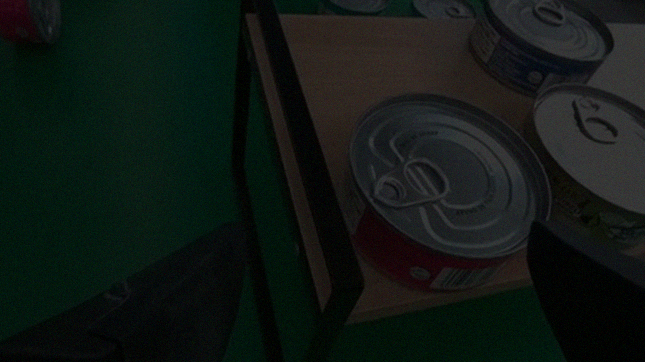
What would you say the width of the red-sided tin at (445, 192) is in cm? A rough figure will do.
8
